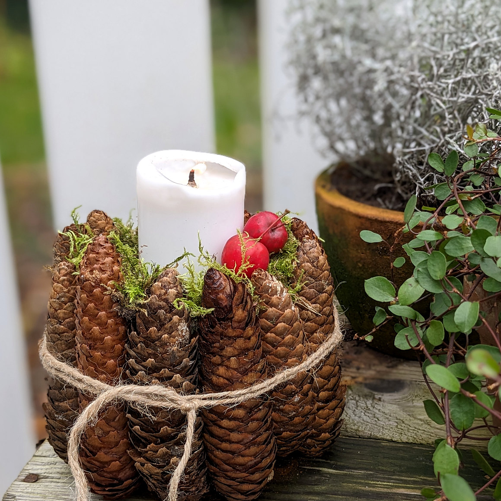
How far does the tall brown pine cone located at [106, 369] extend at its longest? 13.9 centimeters
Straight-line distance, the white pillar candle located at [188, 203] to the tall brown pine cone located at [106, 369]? 9.8 centimeters
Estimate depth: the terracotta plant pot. 62.8 centimeters
